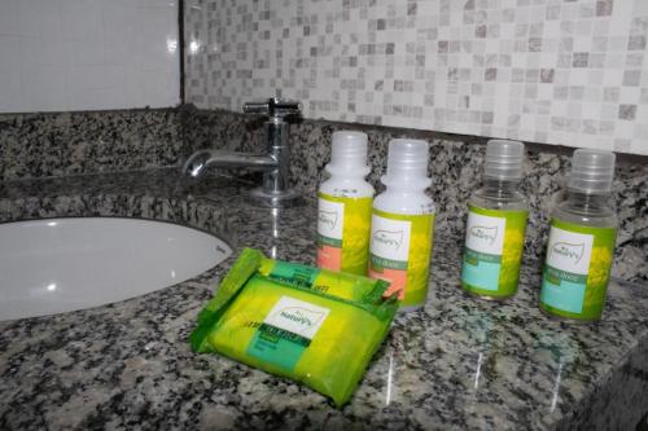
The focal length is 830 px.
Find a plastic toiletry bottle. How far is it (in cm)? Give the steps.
Pixel: (403, 224)
Endpoints: (402, 308), (406, 140)
Apparent size = √((406 − 402)² + (308 − 140)²) = 168 px
Actual size ≈ 7.9 cm
Depth = focal length × actual size ÷ apparent size = 830 × 7.9 ÷ 168 = 39.0 cm
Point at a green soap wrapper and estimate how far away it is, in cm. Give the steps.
Pixel: (298, 321)
Endpoints: (205, 308), (384, 337)
Apparent size = √((384 − 205)² + (337 − 308)²) = 181 px
Actual size ≈ 7.6 cm
Depth = focal length × actual size ÷ apparent size = 830 × 7.6 ÷ 181 = 34.9 cm
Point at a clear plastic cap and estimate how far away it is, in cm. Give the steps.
Pixel: (407, 163)
Endpoints: (407, 185), (408, 140)
Apparent size = √((408 − 407)² + (185 − 140)²) = 45 px
Actual size ≈ 2.1 cm
Depth = focal length × actual size ÷ apparent size = 830 × 2.1 ÷ 45 = 38.7 cm
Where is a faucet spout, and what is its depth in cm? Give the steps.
Pixel: (227, 162)
Endpoints: (184, 163), (277, 161)
Apparent size = √((277 − 184)² + (163 − 161)²) = 93 px
Actual size ≈ 6.4 cm
Depth = focal length × actual size ÷ apparent size = 830 × 6.4 ÷ 93 = 57.1 cm
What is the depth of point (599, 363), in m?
0.357
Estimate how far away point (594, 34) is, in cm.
43.0
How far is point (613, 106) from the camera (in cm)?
42.9
